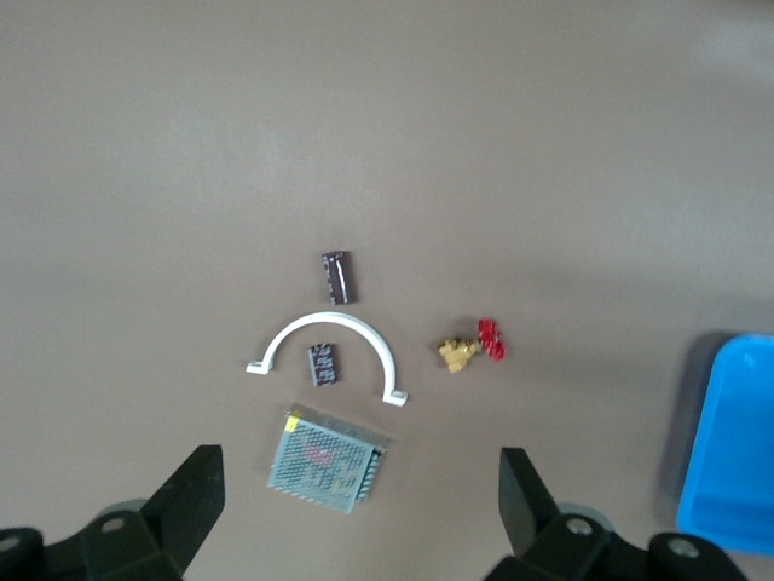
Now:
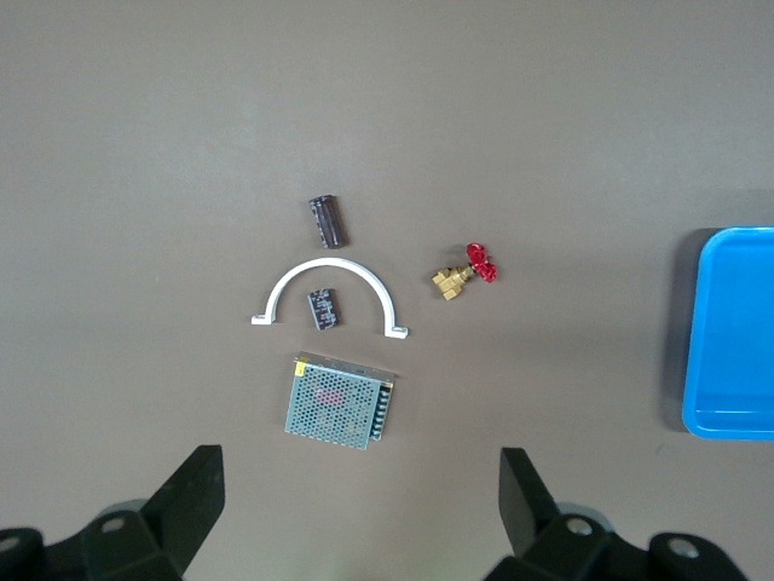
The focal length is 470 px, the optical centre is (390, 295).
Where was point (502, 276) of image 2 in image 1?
[510, 355]
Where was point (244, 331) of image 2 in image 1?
[239, 376]
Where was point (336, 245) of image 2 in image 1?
[345, 302]
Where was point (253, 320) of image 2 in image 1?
[249, 367]
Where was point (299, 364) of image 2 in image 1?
[291, 419]
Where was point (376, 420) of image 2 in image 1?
[364, 483]
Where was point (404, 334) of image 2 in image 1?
[403, 400]
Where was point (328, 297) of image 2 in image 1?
[329, 354]
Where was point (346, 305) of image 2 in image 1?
[346, 363]
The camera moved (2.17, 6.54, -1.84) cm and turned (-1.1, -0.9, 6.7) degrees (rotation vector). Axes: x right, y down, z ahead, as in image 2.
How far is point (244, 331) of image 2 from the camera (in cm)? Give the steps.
Match in image 1: (239, 376)
Lens distortion: small
With the camera's turn undone = (239, 376) rotated by (1.1, 0.9, -6.7) degrees = (257, 383)
Shift in y = 383 - 331 = 52 px
Pixels from centre = 383 - 295 = 88 px
Depth = (focal length * move down - pixels from centre * move ahead) / shift = (470 * 6.54 - 88 * (-1.84)) / 52 = (3073.8 - (-161.92)) / 52 = 3235.72 / 52 = 62.2 cm
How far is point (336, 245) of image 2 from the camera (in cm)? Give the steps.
Match in image 1: (345, 302)
Lens distortion: small
With the camera's turn undone = (345, 302) rotated by (1.1, 0.9, -6.7) degrees = (353, 298)
Shift in y = 298 - 245 = 53 px
Pixels from centre = 298 - 295 = 3 px
Depth = (focal length * move down - pixels from centre * move ahead) / shift = (470 * 6.54 - 3 * (-1.84)) / 53 = (3073.8 - (-5.52)) / 53 = 3079.32 / 53 = 58.1 cm
